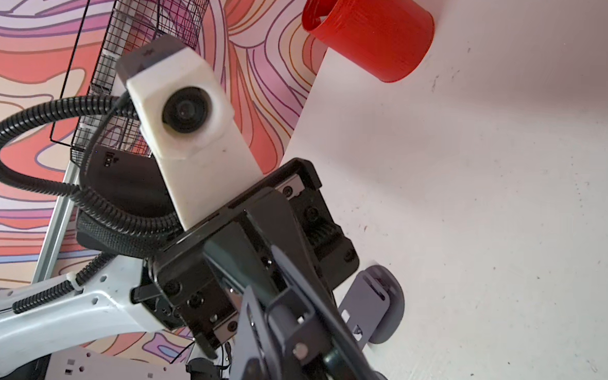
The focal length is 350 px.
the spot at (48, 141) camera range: 23.6 in
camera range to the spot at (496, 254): 13.9 in
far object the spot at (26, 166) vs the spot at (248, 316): the spot at (26, 166)
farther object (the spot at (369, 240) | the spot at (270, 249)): the spot at (369, 240)
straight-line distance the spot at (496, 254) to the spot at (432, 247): 2.7 in
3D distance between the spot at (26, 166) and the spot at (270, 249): 26.3 in
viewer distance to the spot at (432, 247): 16.2 in
